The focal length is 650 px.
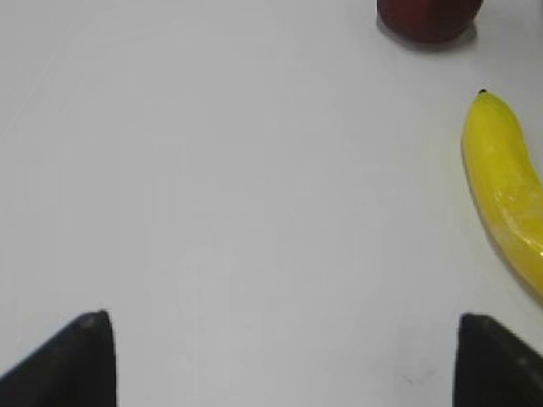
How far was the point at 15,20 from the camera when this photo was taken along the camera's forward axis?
1.682 ft

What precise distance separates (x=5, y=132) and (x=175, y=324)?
190 millimetres

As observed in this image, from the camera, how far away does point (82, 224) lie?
15.70 inches

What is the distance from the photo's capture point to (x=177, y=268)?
38.1cm

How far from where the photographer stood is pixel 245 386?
0.34 metres

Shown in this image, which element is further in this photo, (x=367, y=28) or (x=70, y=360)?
(x=367, y=28)

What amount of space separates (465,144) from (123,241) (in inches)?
8.74

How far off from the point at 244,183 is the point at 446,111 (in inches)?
5.99

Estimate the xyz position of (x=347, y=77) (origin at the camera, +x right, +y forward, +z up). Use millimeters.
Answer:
(55, 472, 93)

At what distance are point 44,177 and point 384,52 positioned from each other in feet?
0.86

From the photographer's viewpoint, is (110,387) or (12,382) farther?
(110,387)

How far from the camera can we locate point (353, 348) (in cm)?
35.2

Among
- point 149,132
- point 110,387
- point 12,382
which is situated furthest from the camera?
point 149,132

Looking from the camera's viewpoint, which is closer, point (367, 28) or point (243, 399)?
point (243, 399)

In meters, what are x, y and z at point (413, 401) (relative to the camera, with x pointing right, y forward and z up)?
(0.072, 0.335, -0.101)

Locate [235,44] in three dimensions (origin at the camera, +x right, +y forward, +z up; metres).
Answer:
(-0.028, 0.494, 0.123)

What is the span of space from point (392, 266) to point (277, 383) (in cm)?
9.6

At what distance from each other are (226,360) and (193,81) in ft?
0.70

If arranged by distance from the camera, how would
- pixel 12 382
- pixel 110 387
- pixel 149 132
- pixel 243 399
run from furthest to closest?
pixel 149 132 → pixel 243 399 → pixel 110 387 → pixel 12 382

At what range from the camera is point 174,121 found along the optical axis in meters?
0.45

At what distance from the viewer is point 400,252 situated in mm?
386

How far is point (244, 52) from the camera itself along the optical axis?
1.605ft

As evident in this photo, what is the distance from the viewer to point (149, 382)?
0.34 meters
